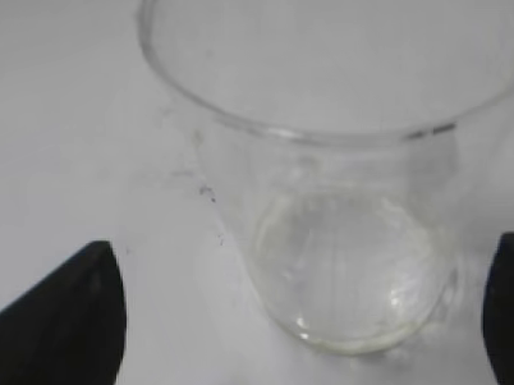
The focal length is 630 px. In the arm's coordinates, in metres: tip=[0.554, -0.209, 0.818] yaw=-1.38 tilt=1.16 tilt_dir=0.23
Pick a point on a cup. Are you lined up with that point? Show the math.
Cup: pixel (349, 122)
Spot straight below the gripper: (307, 292)
Gap right in the image ≈ 0.012 m
Gap up in the image ≈ 0.088 m
Image right, in the arm's axes = (cos(yaw), sin(yaw)) = (cos(-1.38), sin(-1.38)) = (0.190, -0.982)
Image up, in the arm's axes = (-sin(yaw), cos(yaw)) = (0.982, 0.190)
Move = gap right × image right + gap up × image up = 0.012 × (0.190, -0.982) + 0.088 × (0.982, 0.190) = (0.089, 0.005) m
New position = tip + move = (0.554, -0.209) + (0.089, 0.005) = (0.643, -0.204) m
Distance to move = √(0.089² + 0.005²) = 0.089 m
Lined up (within 0.02 m)? 0.089 ≥ 0.02, so no
